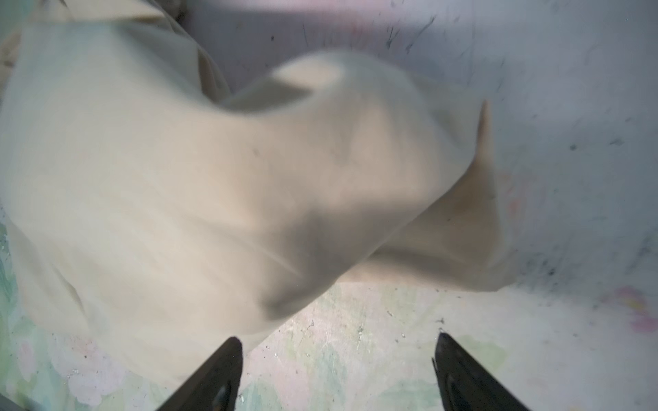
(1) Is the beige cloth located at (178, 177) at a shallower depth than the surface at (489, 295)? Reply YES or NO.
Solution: YES.
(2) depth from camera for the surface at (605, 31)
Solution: Approx. 13 cm.
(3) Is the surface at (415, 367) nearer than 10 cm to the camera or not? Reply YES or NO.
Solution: NO.
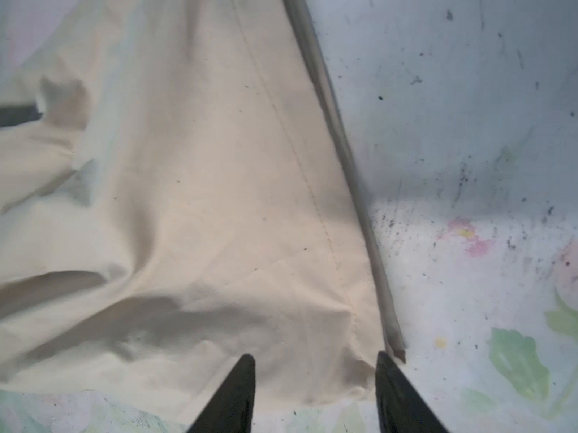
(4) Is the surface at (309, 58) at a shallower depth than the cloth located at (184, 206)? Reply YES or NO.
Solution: YES.
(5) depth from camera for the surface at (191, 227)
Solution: Approx. 19 cm.
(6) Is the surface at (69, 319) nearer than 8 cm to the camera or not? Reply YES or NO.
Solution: NO.
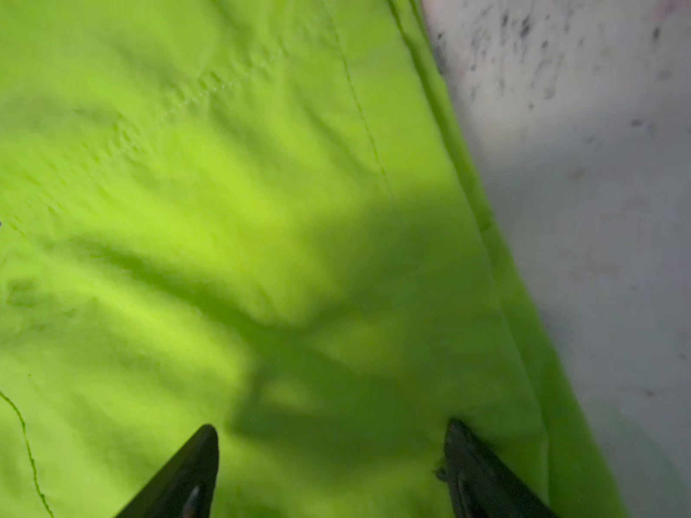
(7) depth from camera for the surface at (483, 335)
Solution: Approx. 9 cm.
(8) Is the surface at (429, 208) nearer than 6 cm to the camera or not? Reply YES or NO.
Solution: NO.
